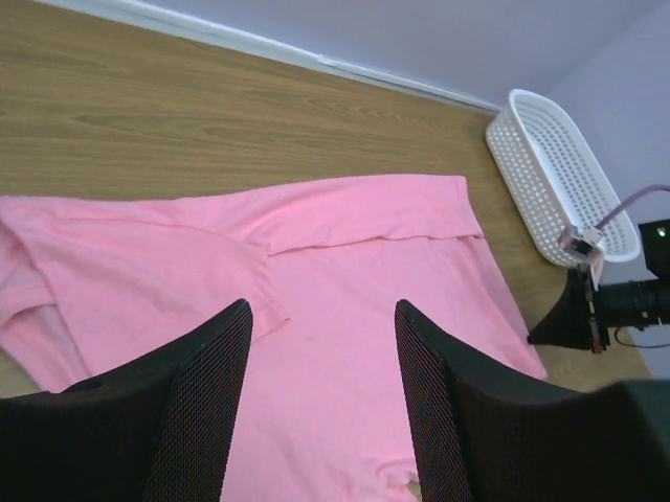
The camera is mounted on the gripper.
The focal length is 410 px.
How far back from the lens is the surface at <265, 395>? It's roughly 36.6 cm from the lens.
farther from camera: the surface at <265, 274> than the surface at <523, 152>? Answer yes or no. No.
Say whether the surface at <317, 33> sits closer to the lens than the surface at <43, 49> does. Answer yes or no. No.
Of the surface at <490, 146> and the surface at <243, 45>, which has the smaller depth? The surface at <243, 45> sits closer.
